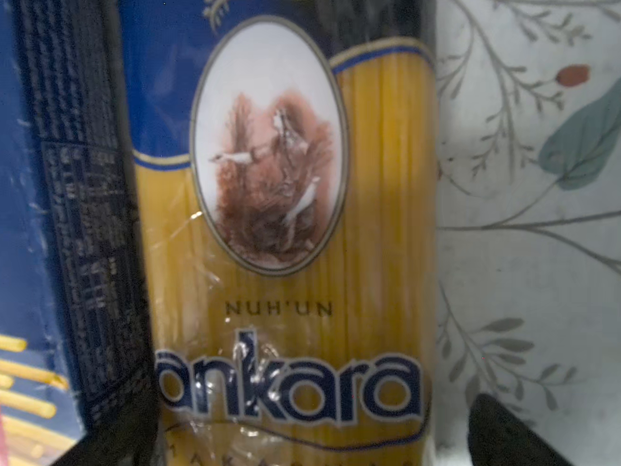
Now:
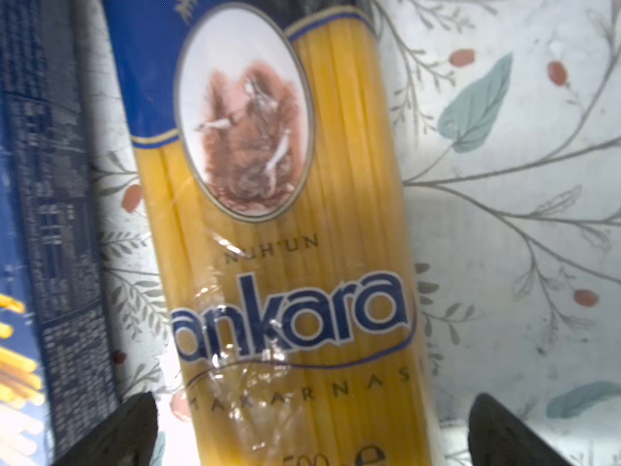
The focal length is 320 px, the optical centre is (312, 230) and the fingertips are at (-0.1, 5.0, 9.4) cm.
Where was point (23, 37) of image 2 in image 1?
[56, 70]
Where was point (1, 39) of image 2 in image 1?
[32, 76]
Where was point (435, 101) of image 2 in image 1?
[536, 129]
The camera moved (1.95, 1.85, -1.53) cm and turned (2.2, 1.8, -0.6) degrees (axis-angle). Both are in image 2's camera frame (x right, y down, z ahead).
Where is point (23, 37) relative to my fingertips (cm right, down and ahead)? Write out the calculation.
In image 1: (56, 70)
Lens distortion: small
Without the rotation = (56, 70) rotated by (-2.2, -1.8, 0.6) degrees = (46, 78)
Disparity in y = 78 - 37 = 41 px
Pixels from centre = 78 - 230 = -152 px
Depth = (focal length * move down - pixels from centre * move ahead) / disparity = (320 * 1.85 - (-152) * (-1.53)) / 41 = (592 - 232.56) / 41 = 359.44 / 41 = 8.8 cm
Right of the camera ~ -8.0 cm
Down from the camera ~ -5.0 cm
From the fingertips = (right, down, depth) - fingertips = (-8.0, -5.0, 8.8) - (-0.1, 5.0, 9.4) = (-7.9, -10.0, -0.6) cm
Between the fingers? no
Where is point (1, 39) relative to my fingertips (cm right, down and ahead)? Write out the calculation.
In image 1: (32, 76)
Lens distortion: small, but non-square pixels can throw off triangulation
Depth ~ 9.1 cm
Right of the camera ~ -8.9 cm
Down from the camera ~ -5.1 cm
From the fingertips = (right, down, depth) - fingertips = (-8.9, -5.1, 9.1) - (-0.1, 5.0, 9.4) = (-8.8, -10.1, -0.3) cm
Between the fingers? no
